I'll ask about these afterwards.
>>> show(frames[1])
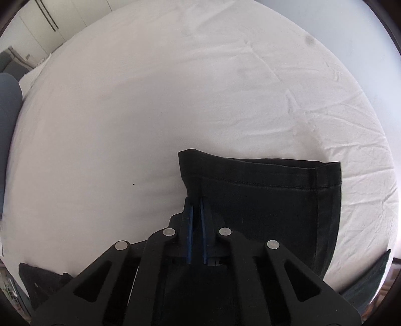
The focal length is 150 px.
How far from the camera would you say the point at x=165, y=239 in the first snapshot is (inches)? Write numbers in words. three inches
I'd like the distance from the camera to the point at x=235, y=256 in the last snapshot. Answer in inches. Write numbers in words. two inches
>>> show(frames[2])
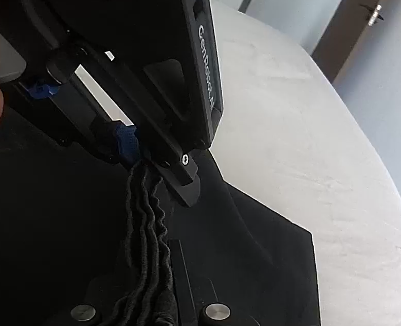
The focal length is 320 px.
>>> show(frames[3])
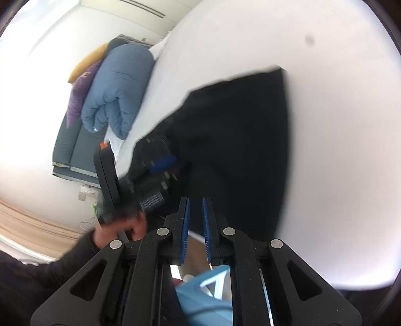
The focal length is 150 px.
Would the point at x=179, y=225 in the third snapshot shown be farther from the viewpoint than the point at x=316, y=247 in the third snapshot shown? no
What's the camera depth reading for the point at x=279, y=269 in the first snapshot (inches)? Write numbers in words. two inches
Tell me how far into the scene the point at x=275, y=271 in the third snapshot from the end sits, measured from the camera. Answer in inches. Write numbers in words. two inches
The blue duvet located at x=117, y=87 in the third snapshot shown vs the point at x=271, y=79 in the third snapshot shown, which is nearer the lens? the point at x=271, y=79 in the third snapshot shown
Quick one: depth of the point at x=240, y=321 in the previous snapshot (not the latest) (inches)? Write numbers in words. three inches
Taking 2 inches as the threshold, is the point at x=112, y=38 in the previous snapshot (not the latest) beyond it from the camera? yes
